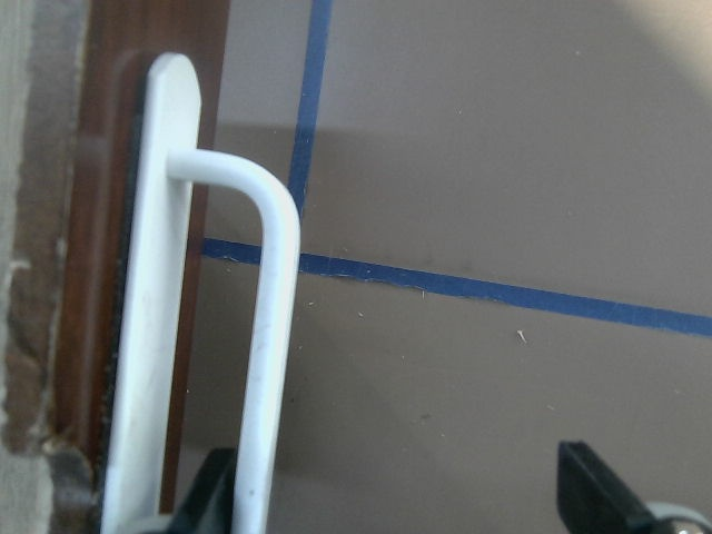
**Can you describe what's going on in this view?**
A white handle is mounted on a reddish-brown panel at the left, with dark gripper fingers showing along the bottom edge. Beyond it is a plain grey-brown surface marked with blue lines and dotted with small bits of debris.

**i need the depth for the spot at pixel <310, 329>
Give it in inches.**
About 10.2 inches from the camera.

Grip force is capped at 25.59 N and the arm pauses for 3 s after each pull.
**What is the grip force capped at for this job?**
25.59 N

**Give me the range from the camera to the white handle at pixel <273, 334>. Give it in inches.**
About 4.4 inches.

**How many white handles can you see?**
Just one.

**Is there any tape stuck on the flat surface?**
Yes, there is tape running across it.

